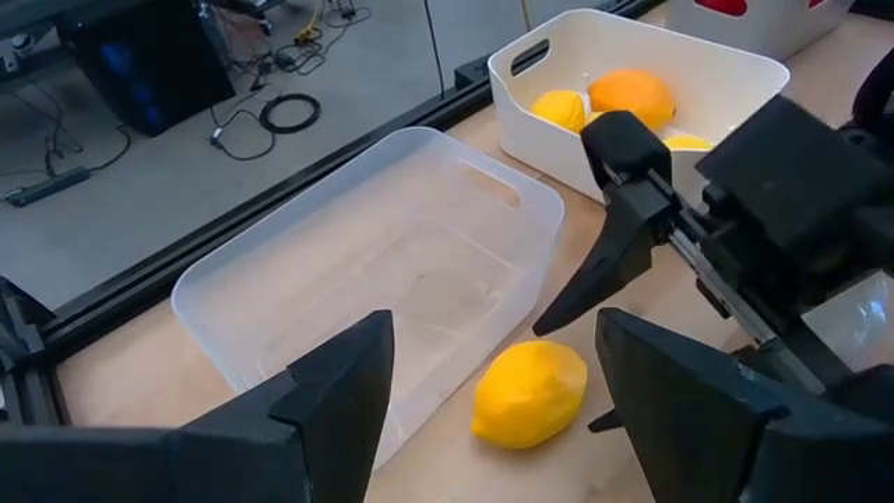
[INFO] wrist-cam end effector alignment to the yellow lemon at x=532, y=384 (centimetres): 3.2 to the right, 8.7 down
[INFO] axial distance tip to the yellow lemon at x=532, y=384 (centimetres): 10.1
